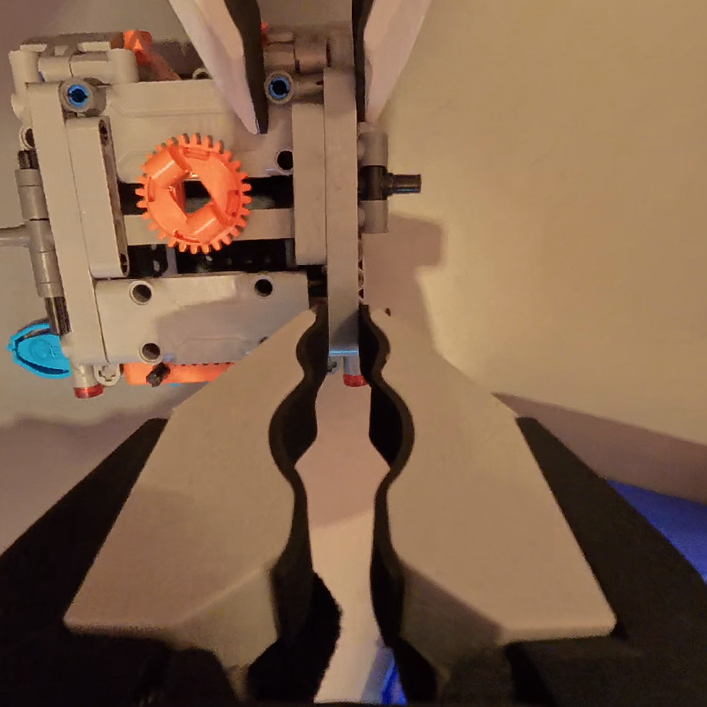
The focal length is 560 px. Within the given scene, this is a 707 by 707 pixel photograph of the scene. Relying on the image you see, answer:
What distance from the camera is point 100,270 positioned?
0.148 meters

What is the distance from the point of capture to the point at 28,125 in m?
0.146

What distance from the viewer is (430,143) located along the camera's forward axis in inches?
9.41

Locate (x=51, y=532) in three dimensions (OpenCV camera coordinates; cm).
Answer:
(-4.0, 2.4, 7.3)

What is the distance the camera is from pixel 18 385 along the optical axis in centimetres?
26.3

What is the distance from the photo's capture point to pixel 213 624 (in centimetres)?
6.4

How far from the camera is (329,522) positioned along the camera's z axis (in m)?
0.285

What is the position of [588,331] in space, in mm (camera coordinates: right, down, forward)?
(108, -10, 261)

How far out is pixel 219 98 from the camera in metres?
0.145

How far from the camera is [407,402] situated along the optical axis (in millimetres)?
98

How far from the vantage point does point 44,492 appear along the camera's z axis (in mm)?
278

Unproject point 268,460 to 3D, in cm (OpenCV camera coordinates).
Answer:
(-1.3, 1.6, 8.5)
